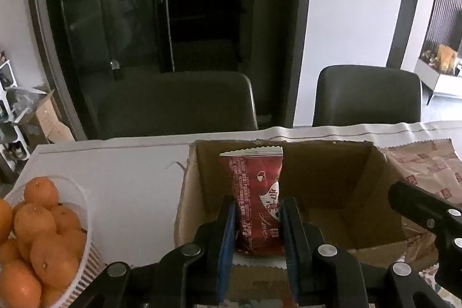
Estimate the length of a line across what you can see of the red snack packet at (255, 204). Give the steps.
Actual span ≈ 5.4 cm
Edges: (251, 148), (259, 254)
Span in pixels = √((259 − 251)² + (254 − 148)²) = 106 px
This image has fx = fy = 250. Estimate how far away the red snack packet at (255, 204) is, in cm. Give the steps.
Distance = focal length × actual span ÷ span in pixels = 250 × 5.4 ÷ 106 = 12.7 cm
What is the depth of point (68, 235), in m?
0.246
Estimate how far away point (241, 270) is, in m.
0.195
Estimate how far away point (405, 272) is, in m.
0.060
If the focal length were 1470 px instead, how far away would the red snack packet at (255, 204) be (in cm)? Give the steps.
Distance = focal length × actual span ÷ span in pixels = 1470 × 5.4 ÷ 106 = 74.9 cm
